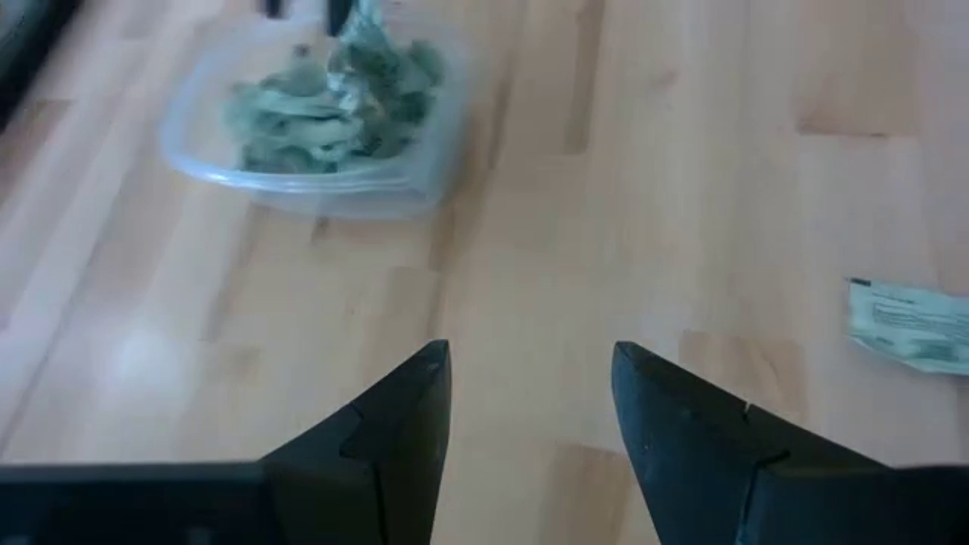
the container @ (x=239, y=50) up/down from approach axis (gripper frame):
Up: 9 cm.
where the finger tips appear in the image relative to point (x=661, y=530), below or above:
Above.
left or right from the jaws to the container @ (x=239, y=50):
Left.
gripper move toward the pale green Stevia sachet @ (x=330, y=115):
Left: 8 cm; up: 5 cm; forward: 14 cm.
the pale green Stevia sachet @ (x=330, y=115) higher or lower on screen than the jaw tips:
Higher.
